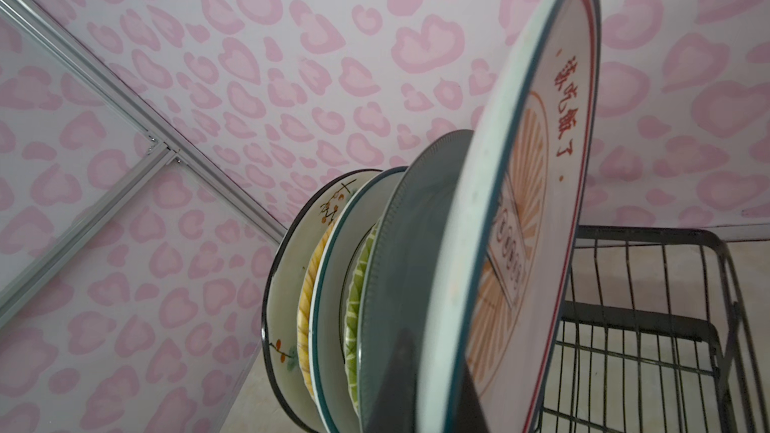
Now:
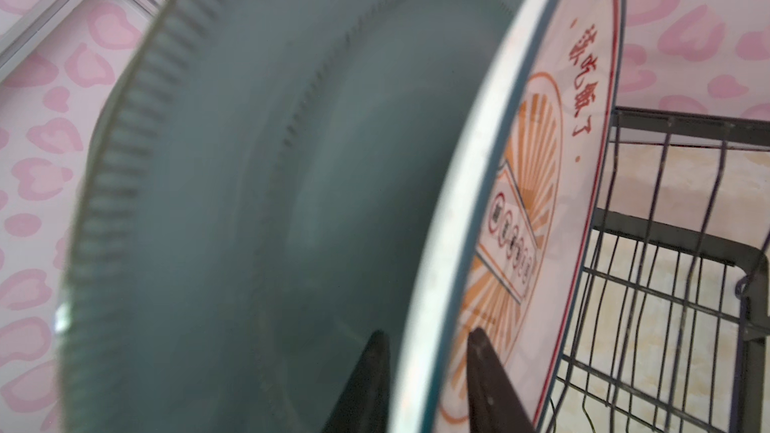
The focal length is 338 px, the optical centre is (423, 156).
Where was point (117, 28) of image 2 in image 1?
[174, 191]
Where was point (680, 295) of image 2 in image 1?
[669, 376]
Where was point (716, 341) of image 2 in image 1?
[704, 415]
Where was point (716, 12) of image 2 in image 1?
[630, 149]
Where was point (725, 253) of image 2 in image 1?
[690, 330]
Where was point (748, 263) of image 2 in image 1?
[706, 335]
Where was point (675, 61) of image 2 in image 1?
[616, 182]
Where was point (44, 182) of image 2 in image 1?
[93, 335]
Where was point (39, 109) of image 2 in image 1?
[103, 266]
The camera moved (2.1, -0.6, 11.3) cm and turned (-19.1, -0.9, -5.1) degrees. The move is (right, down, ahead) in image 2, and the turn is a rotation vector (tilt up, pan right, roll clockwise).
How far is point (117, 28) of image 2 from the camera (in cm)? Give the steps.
Same point in image 1: (174, 191)
Lens distortion: small
With the camera's turn undone = (174, 191) rotated by (19.1, 0.9, 5.1) degrees = (177, 54)
Disparity in x = 177 - 117 = 60 px
Pixels from centre = 177 - 423 = -246 px
Depth = (focal length * move right - pixels from centre * move ahead) / disparity = (338 * 2.1 - (-246) * 11.3) / 60 = (709.8 - (-2779.8)) / 60 = 3489.6 / 60 = 58.2 cm
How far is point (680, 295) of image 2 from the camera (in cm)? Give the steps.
Same point in image 1: (669, 376)
Lens distortion: small, but non-square pixels can throw off triangulation
Depth ≈ 33.7 cm
